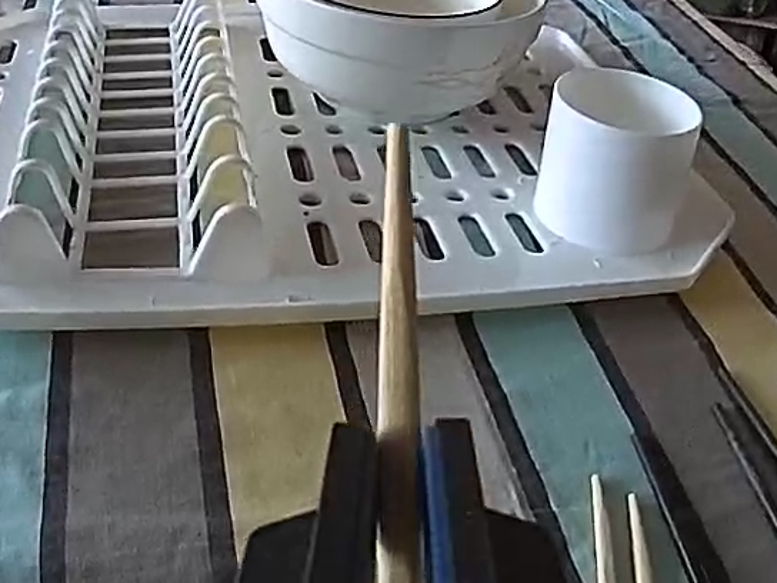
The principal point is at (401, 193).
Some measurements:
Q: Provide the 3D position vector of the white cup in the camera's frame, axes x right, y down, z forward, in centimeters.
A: 9.3, -2.4, 35.9
